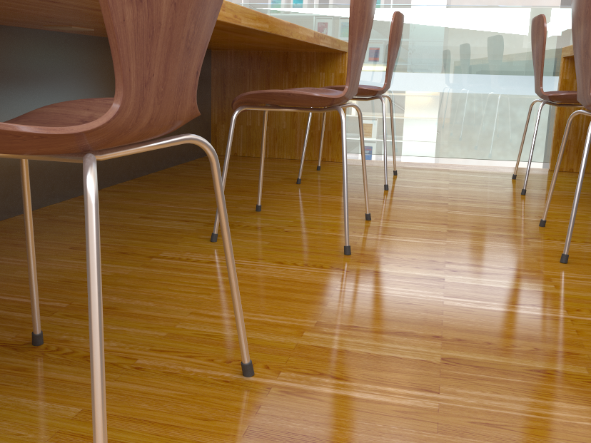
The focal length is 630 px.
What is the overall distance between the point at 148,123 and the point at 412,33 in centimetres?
279

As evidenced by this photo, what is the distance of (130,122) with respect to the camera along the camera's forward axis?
618 millimetres

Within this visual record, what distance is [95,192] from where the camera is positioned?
550 mm

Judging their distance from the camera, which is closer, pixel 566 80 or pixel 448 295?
pixel 448 295

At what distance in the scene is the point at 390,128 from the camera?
3.33 meters

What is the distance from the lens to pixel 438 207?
222cm

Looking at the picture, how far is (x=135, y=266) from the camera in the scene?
146cm

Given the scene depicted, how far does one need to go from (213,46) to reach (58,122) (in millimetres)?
2109

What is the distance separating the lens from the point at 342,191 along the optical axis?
247cm

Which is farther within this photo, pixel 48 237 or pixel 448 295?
pixel 48 237

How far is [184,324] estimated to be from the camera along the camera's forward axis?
1.13 metres

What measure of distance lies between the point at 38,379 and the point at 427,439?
552 millimetres

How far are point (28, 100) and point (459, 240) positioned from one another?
1347 mm

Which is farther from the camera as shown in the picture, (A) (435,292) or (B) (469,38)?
(B) (469,38)

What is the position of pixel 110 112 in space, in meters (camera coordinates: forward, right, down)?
(0.58, -0.17, -0.10)

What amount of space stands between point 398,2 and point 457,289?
1029 centimetres

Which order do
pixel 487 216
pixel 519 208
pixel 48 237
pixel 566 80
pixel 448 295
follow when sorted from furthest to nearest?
pixel 566 80, pixel 519 208, pixel 487 216, pixel 48 237, pixel 448 295

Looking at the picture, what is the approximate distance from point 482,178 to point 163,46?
2.45 m

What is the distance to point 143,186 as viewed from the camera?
2446 millimetres

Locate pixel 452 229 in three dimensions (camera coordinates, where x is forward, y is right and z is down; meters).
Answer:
(1.91, 0.47, 0.02)

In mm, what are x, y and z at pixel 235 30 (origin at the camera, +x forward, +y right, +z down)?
(1731, -166, -527)

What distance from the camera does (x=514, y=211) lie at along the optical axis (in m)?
2.19

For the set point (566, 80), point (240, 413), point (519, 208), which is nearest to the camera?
point (240, 413)
